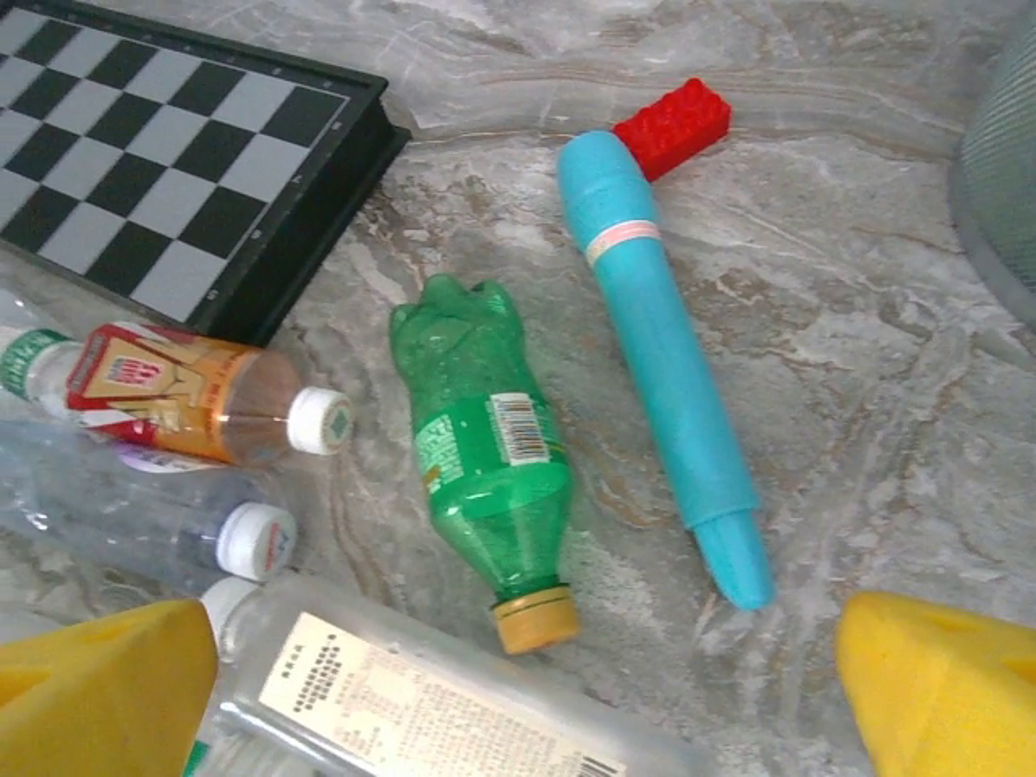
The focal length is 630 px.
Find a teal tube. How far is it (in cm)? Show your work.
Pixel: (664, 358)
Edge pixels: (581, 134), (764, 605)
Size in pixels = √((764 − 581)² + (605 − 134)²) = 505 px
Actual size ≈ 23.3 cm
Depth = focal length × actual size / size in pixels = 630 × 23.3 / 505 = 29.1 cm
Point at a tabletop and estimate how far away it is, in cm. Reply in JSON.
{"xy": [842, 324], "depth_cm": 29.8}
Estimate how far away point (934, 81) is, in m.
0.34
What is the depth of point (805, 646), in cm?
24.8
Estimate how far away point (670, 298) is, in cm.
28.3
